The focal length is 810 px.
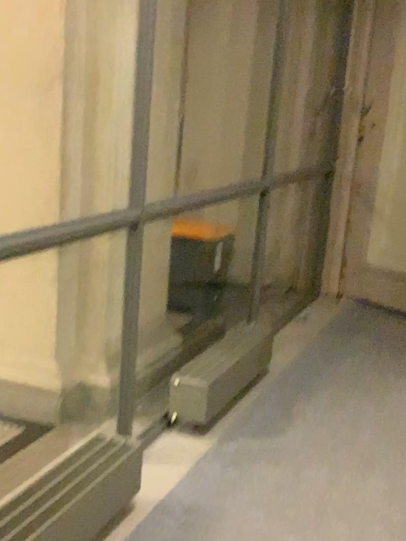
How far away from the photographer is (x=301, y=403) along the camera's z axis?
4823mm

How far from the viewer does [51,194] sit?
13.1ft

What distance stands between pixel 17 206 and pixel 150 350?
3.96 ft

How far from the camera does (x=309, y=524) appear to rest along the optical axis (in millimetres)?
3360

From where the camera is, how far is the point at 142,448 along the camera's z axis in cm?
374

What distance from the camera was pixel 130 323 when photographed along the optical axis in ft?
11.4

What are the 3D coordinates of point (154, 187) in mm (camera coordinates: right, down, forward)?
(-286, -483, 4688)

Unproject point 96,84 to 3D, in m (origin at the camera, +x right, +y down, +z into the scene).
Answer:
(-0.51, -0.90, 3.92)

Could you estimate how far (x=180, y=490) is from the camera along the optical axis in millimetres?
3565

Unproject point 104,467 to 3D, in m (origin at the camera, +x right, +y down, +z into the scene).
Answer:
(-0.38, 0.77, 3.08)

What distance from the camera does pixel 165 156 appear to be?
476 cm

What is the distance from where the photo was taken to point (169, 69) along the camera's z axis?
15.4ft

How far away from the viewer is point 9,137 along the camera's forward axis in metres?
3.93

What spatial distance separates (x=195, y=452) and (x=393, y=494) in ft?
3.14
